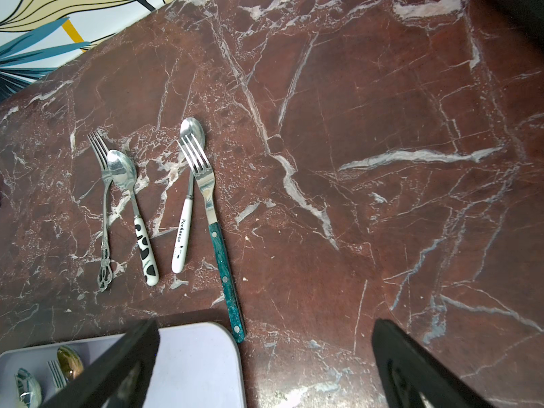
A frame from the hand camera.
To bring the tool in line with the ornate fork at (104, 279), nudge it left.
Depth-wise, along the approach, the teal-handled fork at (190, 146) lies in front of the fingers by 8 inches.
The arm brings its fingertips to the tray at (197, 377) by translating the gripper 3 inches left, 7 inches down and 3 inches forward.
The cow-pattern handle at (149, 267) is at a depth of 11 inches.
With respect to the gripper tips, the lateral displacement of the teal-handled fork at (190, 146) is 4 inches left.
Measured sideways from the fingers, the position of the spoon at (120, 163) is 8 inches left.
Measured sideways from the fingers, the position of the cow-pattern handle at (149, 267) is 5 inches left.
The spoon at (120, 163) has a depth from the camera of 12 inches.
